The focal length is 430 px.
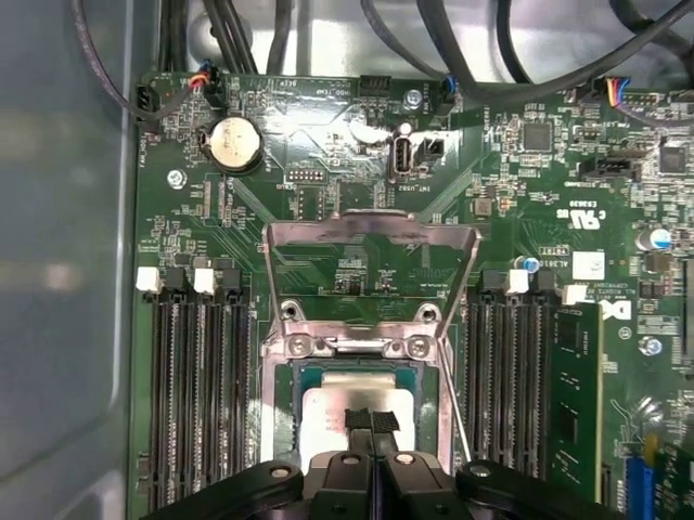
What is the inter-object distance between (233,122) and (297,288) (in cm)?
7.0

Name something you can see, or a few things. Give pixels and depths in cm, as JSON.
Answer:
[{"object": "single socket", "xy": [351, 345], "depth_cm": 16.8}, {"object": "green motherboard", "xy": [521, 185], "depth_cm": 17.7}]

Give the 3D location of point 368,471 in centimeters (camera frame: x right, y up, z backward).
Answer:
(0.5, -5.2, -10.7)

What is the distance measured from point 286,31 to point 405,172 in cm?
8.9

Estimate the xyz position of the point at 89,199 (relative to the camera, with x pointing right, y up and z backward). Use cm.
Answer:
(-8.7, 2.2, -14.4)

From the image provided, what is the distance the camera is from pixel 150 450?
0.169 meters

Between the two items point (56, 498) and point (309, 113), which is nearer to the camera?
point (56, 498)

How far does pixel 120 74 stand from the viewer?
0.162m

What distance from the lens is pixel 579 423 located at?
15.1cm

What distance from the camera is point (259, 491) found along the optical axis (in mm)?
95

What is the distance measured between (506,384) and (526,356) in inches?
0.53

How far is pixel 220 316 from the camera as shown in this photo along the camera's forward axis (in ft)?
0.556

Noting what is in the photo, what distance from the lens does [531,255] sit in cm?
17.7

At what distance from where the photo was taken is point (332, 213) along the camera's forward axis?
17.5 cm

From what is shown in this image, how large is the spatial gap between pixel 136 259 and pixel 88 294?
3.0 centimetres

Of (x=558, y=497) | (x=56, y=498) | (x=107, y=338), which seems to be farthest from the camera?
(x=107, y=338)

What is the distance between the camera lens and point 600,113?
0.179 metres

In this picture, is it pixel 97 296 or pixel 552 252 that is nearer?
pixel 97 296
